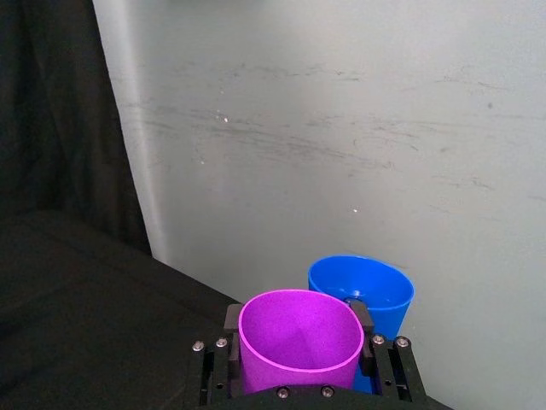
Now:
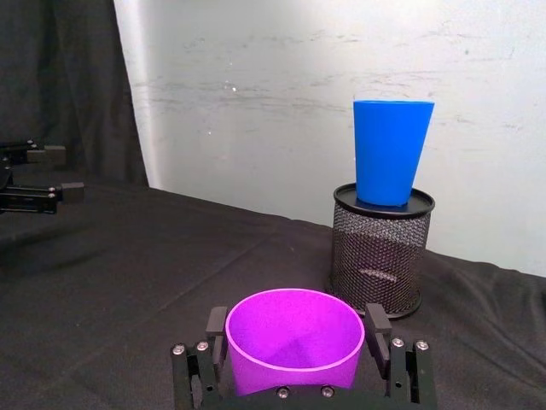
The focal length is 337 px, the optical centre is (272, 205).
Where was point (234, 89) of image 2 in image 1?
[225, 120]
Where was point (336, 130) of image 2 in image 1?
[334, 176]
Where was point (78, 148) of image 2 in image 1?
[64, 179]
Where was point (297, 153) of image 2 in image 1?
[292, 195]
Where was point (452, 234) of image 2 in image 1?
[462, 305]
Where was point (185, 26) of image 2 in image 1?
[174, 47]
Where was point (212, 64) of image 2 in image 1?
[203, 91]
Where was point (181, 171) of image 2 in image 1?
[176, 197]
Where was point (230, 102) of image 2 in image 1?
[222, 134]
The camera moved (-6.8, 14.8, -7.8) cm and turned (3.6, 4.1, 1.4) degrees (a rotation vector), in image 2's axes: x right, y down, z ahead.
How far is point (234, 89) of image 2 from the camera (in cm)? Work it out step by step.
In image 1: (225, 120)
Lens distortion: small
With the camera's turn undone = (225, 120) rotated by (-3.6, -4.1, -1.4) degrees = (199, 143)
Disparity in y = 143 - 89 = 54 px
Pixels from centre = 143 - 205 = -62 px
Depth = (focal length * move down - pixels from centre * move ahead) / disparity = (337 * 14.8 - (-62) * (-7.8)) / 54 = (4987.6 - 483.6) / 54 = 4504 / 54 = 83.4 cm
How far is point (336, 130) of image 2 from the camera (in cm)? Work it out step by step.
In image 1: (334, 176)
Lens distortion: small
With the camera's turn undone = (334, 176) rotated by (-3.6, -4.1, -1.4) degrees = (309, 196)
Disparity in y = 196 - 130 = 66 px
Pixels from centre = 196 - 205 = -9 px
Depth = (focal length * move down - pixels from centre * move ahead) / disparity = (337 * 14.8 - (-9) * (-7.8)) / 66 = (4987.6 - 70.2) / 66 = 4917.4 / 66 = 74.5 cm
